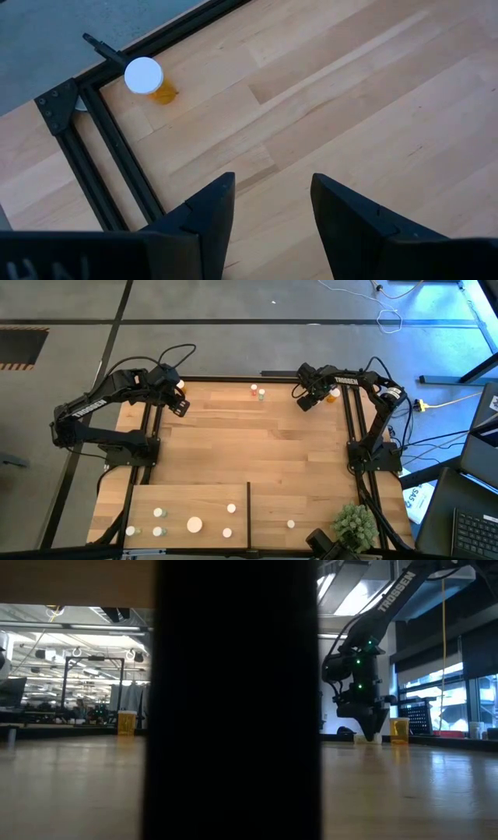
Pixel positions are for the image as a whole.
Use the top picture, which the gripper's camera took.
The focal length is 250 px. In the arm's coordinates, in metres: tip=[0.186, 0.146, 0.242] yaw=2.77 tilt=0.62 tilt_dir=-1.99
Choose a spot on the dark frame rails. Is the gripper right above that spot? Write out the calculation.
Dark frame rails: at (117, 148)
Spot straight below the gripper: (254, 205)
Gap right in the picture ~ -0.184 m
Gap up in the picture ~ 0.074 m
Picture right, in the arm's axes = (cos(yaw), sin(yaw)) = (cos(2.77), sin(2.77)) = (-0.932, 0.363)
Picture up, in the arm's axes = (-sin(yaw), cos(yaw)) = (-0.363, -0.932)
Move = gap right * picture right + gap up * picture up = -0.184 * (-0.932, 0.363) + 0.074 * (-0.363, -0.932) = (0.145, -0.136) m
New position = tip + move = (0.186, 0.146) + (0.145, -0.136) = (0.331, 0.010) m
Length of the move = sqrt(0.145**2 + (-0.136)**2) = 0.199 m
Lined up (within 0.02 m)? 0.199 >= 0.02, so no
